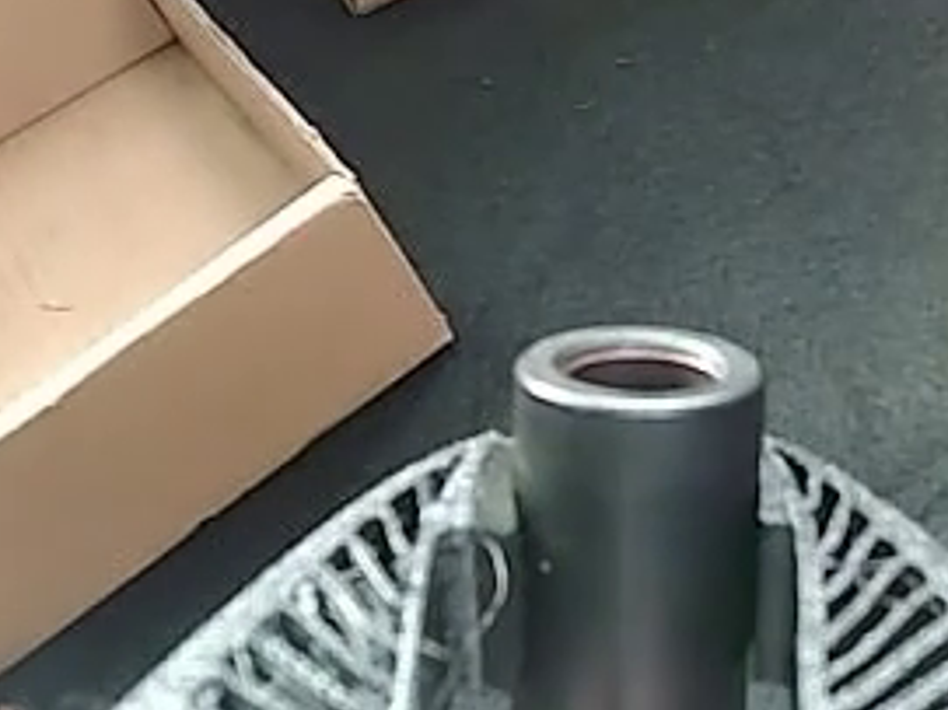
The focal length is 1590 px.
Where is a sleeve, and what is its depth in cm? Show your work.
Pixel: (634, 610)
Edges: (515, 583), (756, 589)
Size in the image = √((756 − 515)² + (589 − 583)²) = 241 px
Real size ≈ 1.9 cm
Distance = focal length × real size ÷ size in the image = 1590 × 1.9 ÷ 241 = 12.5 cm
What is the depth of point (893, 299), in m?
0.27
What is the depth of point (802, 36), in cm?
32.3
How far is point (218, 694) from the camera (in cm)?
9.8
